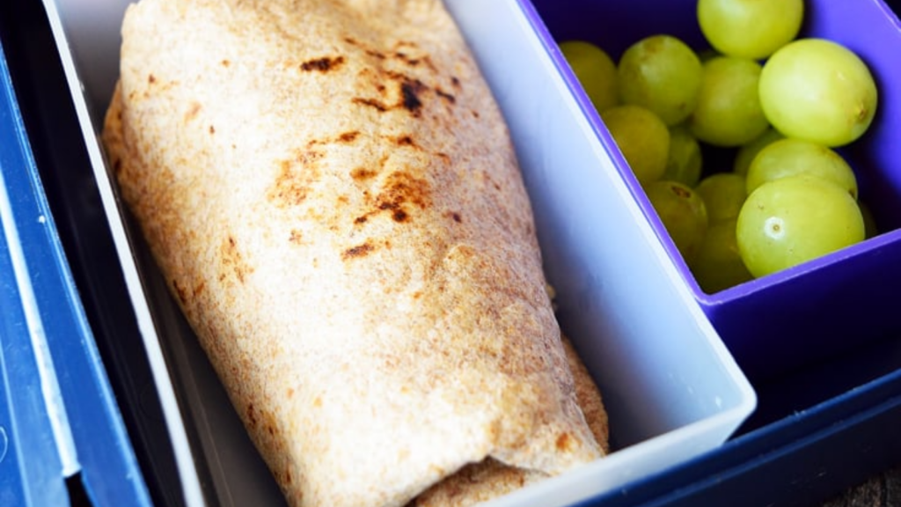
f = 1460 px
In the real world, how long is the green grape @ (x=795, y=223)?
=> It measures roughly 21 millimetres.
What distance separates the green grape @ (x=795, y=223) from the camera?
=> The depth is 244 millimetres.
